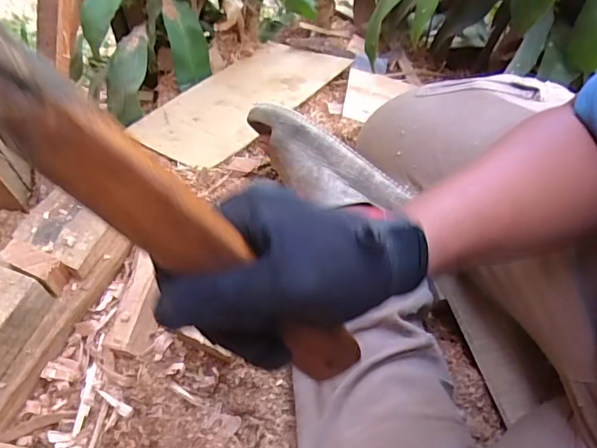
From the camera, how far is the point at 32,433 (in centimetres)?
44.1

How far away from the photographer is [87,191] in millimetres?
180

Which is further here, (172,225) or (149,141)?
(149,141)

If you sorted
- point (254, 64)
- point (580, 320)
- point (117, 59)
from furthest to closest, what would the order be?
point (254, 64) > point (117, 59) > point (580, 320)

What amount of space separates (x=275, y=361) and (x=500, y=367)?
0.354 m

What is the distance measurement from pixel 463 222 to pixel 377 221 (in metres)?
0.062

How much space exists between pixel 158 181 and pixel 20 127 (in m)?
0.055

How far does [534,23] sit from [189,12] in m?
0.596

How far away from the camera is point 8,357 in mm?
444

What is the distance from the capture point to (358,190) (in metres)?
0.542

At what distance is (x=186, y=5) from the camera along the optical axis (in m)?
0.877

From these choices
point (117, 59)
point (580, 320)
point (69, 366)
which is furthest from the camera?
point (117, 59)

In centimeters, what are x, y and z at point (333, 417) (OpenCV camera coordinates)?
(3.1, 17.1, 41.1)

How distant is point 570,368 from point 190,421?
13.87 inches

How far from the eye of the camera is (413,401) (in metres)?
0.406

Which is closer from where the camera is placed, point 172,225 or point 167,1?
point 172,225

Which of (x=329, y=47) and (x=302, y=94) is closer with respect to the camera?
(x=302, y=94)

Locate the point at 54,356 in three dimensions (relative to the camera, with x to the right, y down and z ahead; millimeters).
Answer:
(-264, 143, 480)

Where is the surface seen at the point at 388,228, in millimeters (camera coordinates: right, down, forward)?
(52, 3, 271)

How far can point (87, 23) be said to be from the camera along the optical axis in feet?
2.459

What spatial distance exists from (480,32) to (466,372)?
0.845 meters

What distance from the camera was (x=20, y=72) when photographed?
15.0 centimetres

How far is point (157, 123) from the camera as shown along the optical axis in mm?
798
